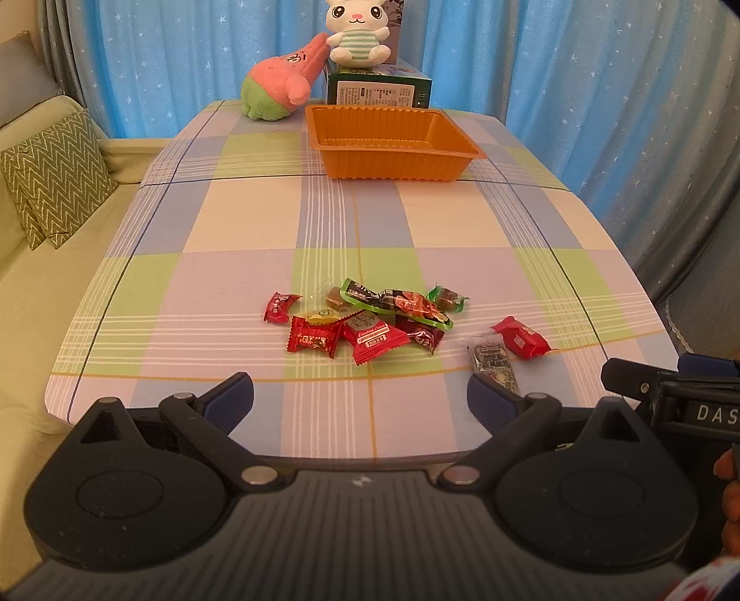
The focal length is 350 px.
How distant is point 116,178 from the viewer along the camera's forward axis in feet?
3.520

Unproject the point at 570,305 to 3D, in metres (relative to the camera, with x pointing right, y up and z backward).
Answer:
(0.275, -0.016, -0.392)

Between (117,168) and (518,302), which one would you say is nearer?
(518,302)

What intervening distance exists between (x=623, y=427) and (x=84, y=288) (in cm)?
108.4

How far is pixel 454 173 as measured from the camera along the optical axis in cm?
52.8

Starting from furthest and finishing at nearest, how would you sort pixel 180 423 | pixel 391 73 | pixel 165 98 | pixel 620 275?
1. pixel 165 98
2. pixel 391 73
3. pixel 620 275
4. pixel 180 423

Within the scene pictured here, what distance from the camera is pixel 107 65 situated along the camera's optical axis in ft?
2.777

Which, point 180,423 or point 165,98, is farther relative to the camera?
point 165,98

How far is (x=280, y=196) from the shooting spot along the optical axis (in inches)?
19.07

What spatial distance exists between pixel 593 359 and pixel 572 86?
34.15 inches

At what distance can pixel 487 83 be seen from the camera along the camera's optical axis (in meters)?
0.816

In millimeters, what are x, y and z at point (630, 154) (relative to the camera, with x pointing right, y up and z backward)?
(927, 476, -844)

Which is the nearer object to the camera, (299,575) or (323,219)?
(299,575)

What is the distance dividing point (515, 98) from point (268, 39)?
2.498 ft

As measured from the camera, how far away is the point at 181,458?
60mm

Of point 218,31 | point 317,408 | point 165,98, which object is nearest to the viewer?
point 317,408

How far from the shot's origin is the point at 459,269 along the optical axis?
417 mm

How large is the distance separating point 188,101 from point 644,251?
178.9cm

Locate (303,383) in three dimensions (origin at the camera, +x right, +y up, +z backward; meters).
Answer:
(-0.052, -0.082, -0.301)

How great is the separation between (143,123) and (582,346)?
1561 mm

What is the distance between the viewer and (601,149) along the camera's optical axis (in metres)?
0.878

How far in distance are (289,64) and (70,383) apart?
713mm

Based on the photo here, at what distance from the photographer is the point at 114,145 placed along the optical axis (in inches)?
39.05
